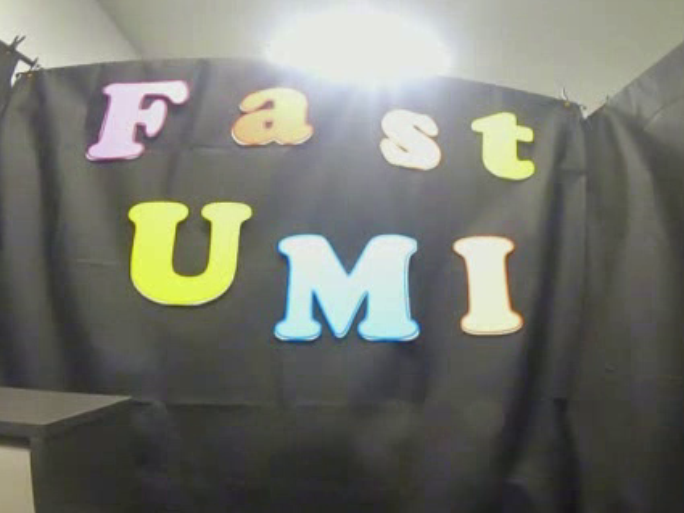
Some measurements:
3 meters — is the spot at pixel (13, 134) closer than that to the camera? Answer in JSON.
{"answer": true}
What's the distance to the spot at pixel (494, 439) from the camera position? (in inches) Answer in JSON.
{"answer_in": 46.0}
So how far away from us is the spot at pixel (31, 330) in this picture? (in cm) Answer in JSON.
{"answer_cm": 113.9}
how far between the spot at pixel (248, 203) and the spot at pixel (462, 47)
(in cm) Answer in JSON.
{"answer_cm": 194.3}
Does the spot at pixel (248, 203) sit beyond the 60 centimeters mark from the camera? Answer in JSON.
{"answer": true}
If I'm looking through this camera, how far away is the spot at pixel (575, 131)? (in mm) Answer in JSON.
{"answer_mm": 1471}
